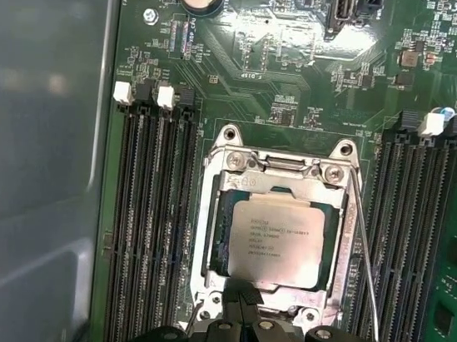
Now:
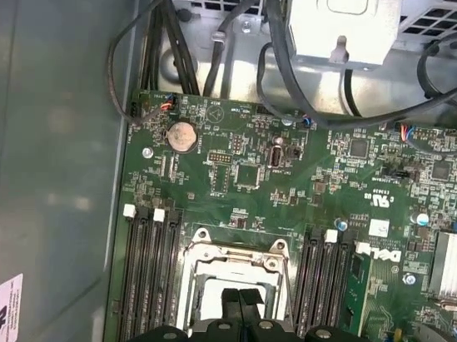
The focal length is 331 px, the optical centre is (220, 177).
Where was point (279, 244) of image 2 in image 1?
[343, 148]
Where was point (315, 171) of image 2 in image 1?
[402, 35]
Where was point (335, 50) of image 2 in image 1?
out of view
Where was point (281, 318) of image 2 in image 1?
[346, 258]
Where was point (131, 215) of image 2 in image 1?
[125, 98]
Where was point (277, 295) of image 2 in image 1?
[341, 222]
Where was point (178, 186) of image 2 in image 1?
[195, 65]
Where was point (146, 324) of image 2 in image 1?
[149, 265]
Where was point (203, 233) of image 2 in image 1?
[231, 133]
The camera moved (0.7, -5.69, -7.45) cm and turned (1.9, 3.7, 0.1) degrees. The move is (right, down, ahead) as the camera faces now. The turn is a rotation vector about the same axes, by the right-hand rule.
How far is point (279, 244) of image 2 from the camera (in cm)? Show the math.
Match in image 1: (343, 148)
Lens distortion: small
Without the rotation = (343, 148) rotated by (-1.9, -3.7, -0.1) degrees = (319, 159)
Disparity in y = 159 - 244 = -85 px
Pixels from centre = 159 - 177 = -18 px
Depth = (focal length · move down - pixels from centre · move ahead) / disparity = (331 · (-5.69) - (-18) · (-7.45)) / (-85) = (-1883.39 - 134.1) / (-85) = -2017.49 / (-85) = 23.7 cm
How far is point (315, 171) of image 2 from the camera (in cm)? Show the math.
Match in image 1: (402, 35)
Lens distortion: small
Without the rotation = (402, 35) rotated by (-1.9, -3.7, -0.1) degrees = (373, 52)
Disparity in y = 52 - 171 = -119 px
Pixels from centre = 52 - 177 = -125 px
Depth = (focal length · move down - pixels from centre · move ahead) / disparity = (331 · (-5.69) - (-125) · (-7.45)) / (-119) = (-1883.39 - 931.25) / (-119) = -2814.64 / (-119) = 23.7 cm
